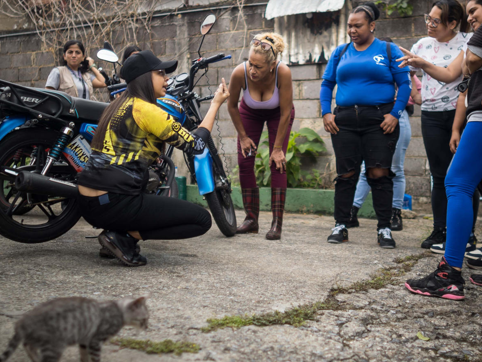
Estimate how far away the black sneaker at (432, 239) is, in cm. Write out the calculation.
Opposite edges: (444, 227), (426, 248)
Actual size across the line of sight: about 20.8 cm
Apparent size = sqrt((444 - 426)^2 + (248 - 227)^2) = 28 px
Focal length: about 530 px
Distance = focal length * actual size / apparent size = 530 * 20.8 / 28 = 393.7 cm
